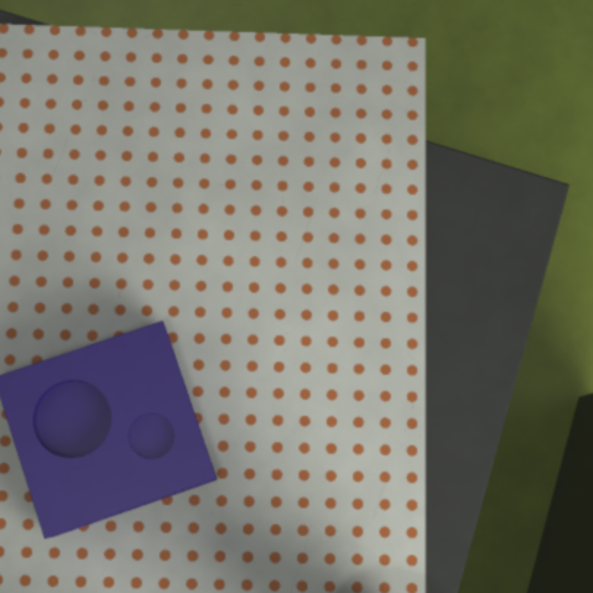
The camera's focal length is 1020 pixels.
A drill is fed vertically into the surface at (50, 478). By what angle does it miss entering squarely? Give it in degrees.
0°
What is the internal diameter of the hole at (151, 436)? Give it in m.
0.028m
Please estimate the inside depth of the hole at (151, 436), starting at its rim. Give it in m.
0.004m
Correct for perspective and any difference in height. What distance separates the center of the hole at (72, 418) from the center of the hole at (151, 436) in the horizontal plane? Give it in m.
0.050m
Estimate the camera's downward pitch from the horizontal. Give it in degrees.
78°
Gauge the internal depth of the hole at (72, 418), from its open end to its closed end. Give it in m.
0.009m
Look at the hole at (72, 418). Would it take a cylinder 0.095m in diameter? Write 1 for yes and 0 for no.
0
